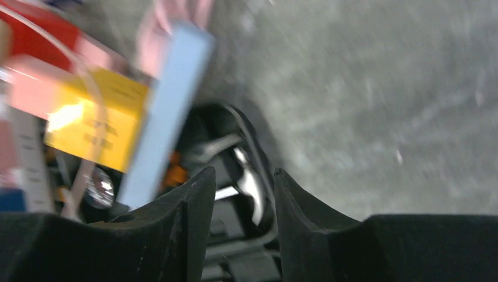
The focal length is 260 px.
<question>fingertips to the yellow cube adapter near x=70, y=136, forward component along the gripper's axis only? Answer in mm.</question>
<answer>approx. 45 mm</answer>
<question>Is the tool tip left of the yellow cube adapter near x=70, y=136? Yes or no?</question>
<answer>no</answer>
